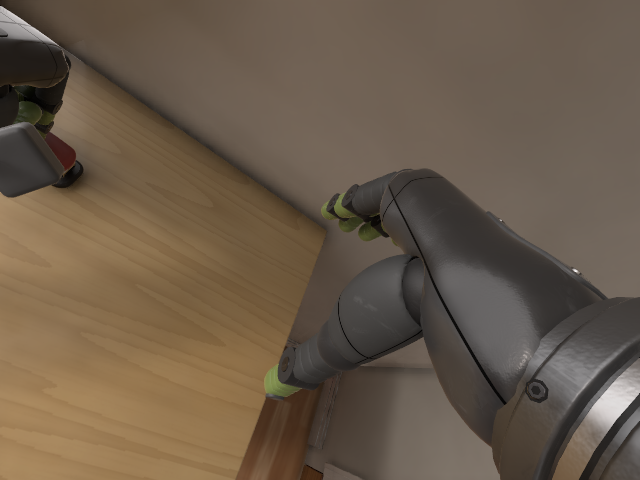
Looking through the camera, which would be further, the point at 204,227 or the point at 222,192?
the point at 222,192

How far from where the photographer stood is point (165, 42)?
1.077ft

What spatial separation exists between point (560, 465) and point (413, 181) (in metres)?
0.094

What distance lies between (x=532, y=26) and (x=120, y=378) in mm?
472

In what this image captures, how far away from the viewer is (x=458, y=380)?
2.92 inches

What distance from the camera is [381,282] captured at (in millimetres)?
99

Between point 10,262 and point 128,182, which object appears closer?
point 10,262

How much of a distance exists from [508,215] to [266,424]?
3.861ft

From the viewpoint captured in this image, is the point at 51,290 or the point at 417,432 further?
the point at 417,432

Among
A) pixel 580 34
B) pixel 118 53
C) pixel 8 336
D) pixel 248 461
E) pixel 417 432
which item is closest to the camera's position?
pixel 580 34

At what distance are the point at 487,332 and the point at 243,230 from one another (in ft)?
1.295

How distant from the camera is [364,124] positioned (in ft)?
1.100

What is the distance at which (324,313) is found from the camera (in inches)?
34.37

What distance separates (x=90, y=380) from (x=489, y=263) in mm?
368

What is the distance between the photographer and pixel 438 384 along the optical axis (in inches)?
36.90

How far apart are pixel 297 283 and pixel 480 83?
327 mm

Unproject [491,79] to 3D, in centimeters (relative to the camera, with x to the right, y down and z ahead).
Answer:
(14.6, -13.7, 26.2)

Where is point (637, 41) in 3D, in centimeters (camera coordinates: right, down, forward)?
(22.2, -13.9, 21.5)

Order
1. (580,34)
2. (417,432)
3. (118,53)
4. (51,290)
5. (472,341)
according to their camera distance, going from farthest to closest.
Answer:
(417,432)
(118,53)
(51,290)
(580,34)
(472,341)

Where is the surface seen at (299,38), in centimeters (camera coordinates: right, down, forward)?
(-1.9, -18.6, 28.3)

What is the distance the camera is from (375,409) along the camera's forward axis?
1.078 metres

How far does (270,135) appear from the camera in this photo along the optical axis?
1.279 feet

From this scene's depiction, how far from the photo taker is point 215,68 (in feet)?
1.100
